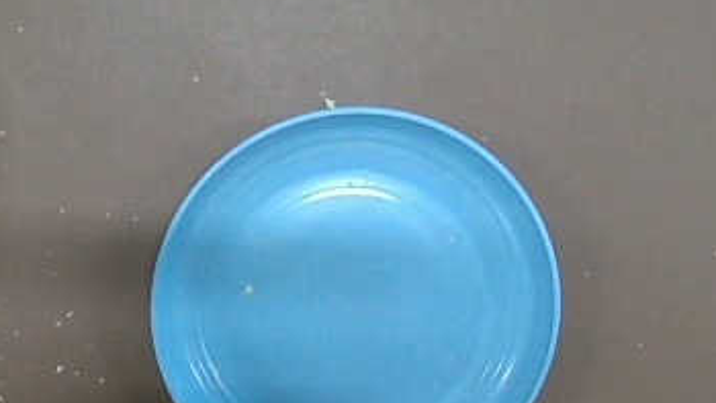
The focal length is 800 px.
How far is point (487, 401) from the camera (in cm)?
40.1
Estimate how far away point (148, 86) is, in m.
0.389
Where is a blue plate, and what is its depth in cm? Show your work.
Location: (356, 287)
Endpoints: (152, 305), (559, 305)
Apparent span = 559 - 152 = 407 px
True span ~ 19.8 cm
Distance from the camera = focal length * true span / apparent span = 800 * 19.8 / 407 = 38.9 cm
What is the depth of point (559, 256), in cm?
40.5
